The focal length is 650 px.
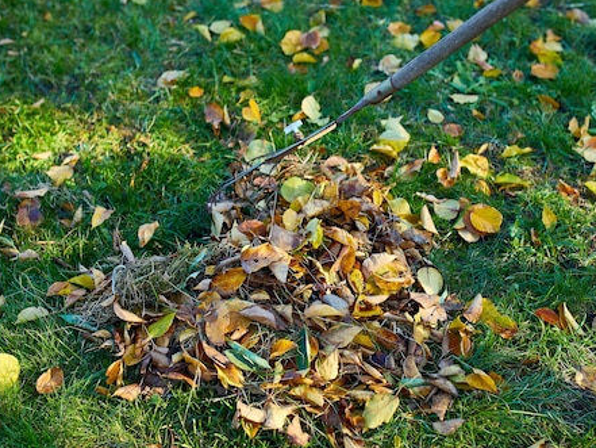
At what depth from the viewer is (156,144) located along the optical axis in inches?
106

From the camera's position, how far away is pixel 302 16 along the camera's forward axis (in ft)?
10.8

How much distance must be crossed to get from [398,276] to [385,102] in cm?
103

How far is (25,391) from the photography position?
1966 millimetres

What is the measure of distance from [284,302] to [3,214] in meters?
1.20

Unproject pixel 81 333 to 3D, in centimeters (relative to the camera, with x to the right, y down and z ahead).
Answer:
(-70, 36, 208)

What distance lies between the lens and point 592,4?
3404mm

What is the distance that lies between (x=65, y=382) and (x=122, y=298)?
311 millimetres

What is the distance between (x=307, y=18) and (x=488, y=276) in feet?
5.59

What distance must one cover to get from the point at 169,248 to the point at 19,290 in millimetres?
540

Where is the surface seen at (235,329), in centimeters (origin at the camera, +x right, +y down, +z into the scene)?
(-19, 33, 198)

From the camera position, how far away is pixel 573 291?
2.22m

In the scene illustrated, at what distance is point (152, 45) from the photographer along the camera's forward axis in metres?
3.13

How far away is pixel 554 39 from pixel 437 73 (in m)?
0.64

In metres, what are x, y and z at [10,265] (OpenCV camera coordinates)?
(-1.05, 0.15, 2.31)

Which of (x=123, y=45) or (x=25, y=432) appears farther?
(x=123, y=45)

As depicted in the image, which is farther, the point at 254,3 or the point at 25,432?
the point at 254,3

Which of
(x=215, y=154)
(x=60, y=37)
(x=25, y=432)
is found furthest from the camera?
(x=60, y=37)

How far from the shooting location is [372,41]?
3170 millimetres

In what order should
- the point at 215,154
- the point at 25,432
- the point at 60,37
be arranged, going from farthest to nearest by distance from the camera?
1. the point at 60,37
2. the point at 215,154
3. the point at 25,432

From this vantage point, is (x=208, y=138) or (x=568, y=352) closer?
(x=568, y=352)

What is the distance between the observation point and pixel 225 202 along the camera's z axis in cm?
239

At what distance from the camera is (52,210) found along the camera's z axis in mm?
2491
